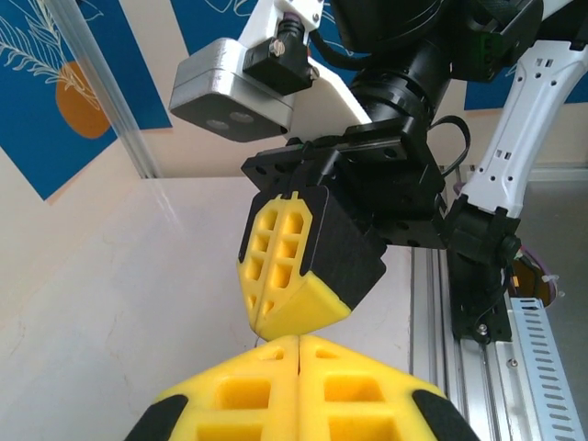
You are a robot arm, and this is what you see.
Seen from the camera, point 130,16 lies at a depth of 0.728 m.
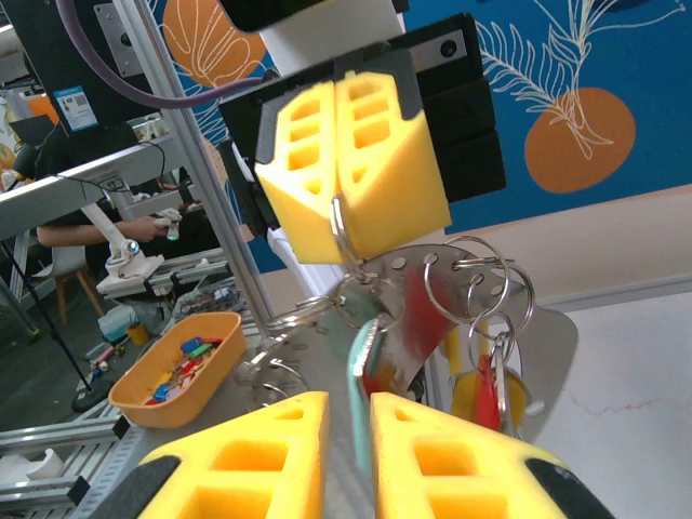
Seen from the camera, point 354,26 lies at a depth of 0.160 m.
